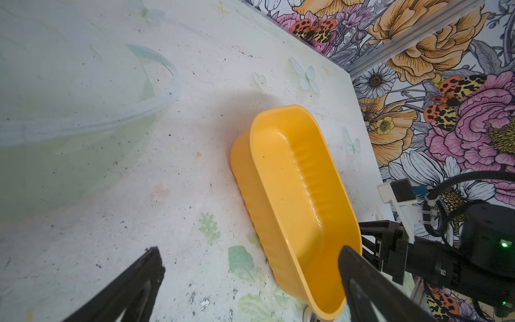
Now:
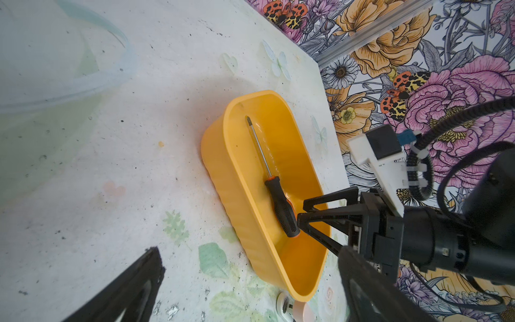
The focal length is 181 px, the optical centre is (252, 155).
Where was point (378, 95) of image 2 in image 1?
[421, 103]
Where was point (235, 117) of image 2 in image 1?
[261, 130]
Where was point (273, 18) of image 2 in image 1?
[302, 35]
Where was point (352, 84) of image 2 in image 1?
[388, 92]
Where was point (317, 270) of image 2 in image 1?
hidden
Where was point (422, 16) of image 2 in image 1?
[471, 15]
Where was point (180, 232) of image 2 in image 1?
[213, 233]
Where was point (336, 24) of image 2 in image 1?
[369, 33]
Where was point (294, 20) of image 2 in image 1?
[322, 34]
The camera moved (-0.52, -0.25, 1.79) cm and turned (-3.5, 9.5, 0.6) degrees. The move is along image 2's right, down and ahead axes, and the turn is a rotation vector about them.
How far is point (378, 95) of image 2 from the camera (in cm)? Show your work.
Match in image 1: (421, 103)
Lens distortion: small
Without the rotation = (421, 103) rotated by (3.5, -9.5, -0.6) degrees = (374, 97)
Parallax in x = 374 - 378 = -4 px, too small to triangulate
Depth by eye ≈ 67.2 cm
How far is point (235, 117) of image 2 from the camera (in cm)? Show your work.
Match in image 1: (261, 130)
Lens distortion: small
Without the rotation = (261, 130) rotated by (3.5, -9.5, -0.6) degrees = (230, 118)
Parallax in x = 230 - 235 = -5 px, too small to triangulate
Depth by eye ≈ 28.7 cm
